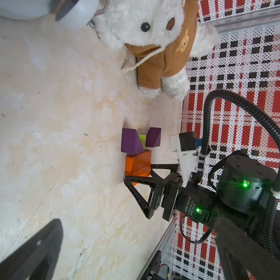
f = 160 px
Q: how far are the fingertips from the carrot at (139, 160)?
0.230 metres
